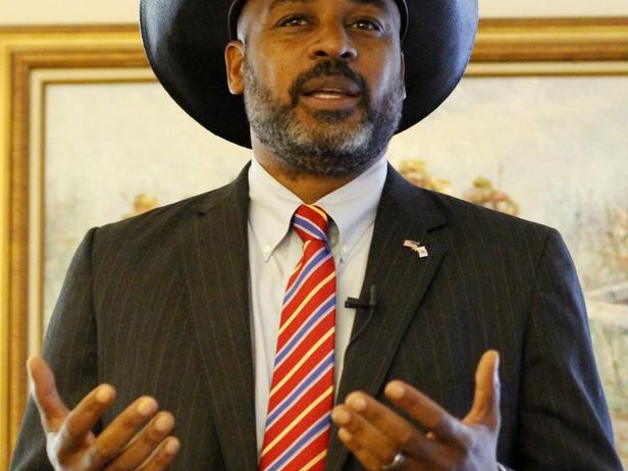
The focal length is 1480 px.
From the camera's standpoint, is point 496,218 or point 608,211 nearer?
point 496,218

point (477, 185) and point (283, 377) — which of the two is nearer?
point (283, 377)

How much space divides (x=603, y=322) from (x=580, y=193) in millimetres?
281

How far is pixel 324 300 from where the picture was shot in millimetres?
1654

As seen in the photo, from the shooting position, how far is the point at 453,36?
6.60ft

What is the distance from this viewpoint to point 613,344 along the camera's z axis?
3.11 meters

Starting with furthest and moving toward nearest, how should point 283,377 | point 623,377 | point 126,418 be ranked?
1. point 623,377
2. point 283,377
3. point 126,418

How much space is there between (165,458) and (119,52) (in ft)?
6.38

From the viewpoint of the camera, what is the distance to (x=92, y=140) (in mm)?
3162

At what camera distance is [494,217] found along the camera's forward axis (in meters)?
1.77

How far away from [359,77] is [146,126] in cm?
148

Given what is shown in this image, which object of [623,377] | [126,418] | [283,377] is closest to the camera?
[126,418]

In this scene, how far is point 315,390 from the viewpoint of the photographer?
1.59 m

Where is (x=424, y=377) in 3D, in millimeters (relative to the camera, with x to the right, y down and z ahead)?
(120, 154, 1600)

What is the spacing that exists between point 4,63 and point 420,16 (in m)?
1.44

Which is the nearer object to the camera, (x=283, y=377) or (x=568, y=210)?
(x=283, y=377)

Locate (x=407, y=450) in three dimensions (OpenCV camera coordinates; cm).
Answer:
(8, 18, 127)

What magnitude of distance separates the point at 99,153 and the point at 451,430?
2.00 meters

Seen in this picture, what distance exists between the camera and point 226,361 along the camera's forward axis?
1620 millimetres

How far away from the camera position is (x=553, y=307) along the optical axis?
167 centimetres

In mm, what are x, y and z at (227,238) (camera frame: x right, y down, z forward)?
(-102, 3, 1751)

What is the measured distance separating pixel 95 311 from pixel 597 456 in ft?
1.96

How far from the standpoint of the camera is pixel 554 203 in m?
3.16
